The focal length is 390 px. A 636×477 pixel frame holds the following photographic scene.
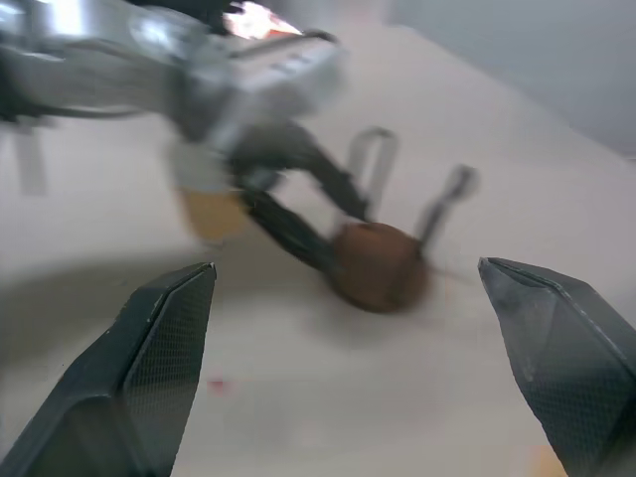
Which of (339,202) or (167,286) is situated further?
(339,202)

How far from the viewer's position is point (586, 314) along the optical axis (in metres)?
0.067

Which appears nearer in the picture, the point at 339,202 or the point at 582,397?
the point at 582,397

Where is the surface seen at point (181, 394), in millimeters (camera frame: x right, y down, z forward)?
(-26, 30, 76)

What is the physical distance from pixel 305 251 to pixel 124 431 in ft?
0.740

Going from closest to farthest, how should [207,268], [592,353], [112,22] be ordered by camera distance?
[592,353]
[207,268]
[112,22]

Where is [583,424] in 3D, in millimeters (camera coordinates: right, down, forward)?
(47, 32, 67)

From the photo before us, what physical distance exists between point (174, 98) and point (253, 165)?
0.207 feet

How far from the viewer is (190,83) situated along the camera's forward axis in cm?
23.4

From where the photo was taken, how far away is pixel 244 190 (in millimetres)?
267

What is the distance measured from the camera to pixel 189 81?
0.233 meters

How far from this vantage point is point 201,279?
0.298 ft

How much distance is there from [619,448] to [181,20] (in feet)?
0.893

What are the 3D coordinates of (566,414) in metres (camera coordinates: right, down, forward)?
(0.046, 0.032, 0.071)

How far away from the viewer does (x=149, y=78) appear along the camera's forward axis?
0.764 ft

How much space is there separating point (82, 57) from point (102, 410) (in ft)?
0.761

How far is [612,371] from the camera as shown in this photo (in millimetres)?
61

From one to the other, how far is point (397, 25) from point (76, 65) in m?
0.836

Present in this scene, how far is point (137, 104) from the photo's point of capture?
245 millimetres

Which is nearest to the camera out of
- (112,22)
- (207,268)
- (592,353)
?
(592,353)

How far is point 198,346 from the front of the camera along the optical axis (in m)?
0.086

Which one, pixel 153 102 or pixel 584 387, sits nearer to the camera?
pixel 584 387

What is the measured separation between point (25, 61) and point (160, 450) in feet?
0.821
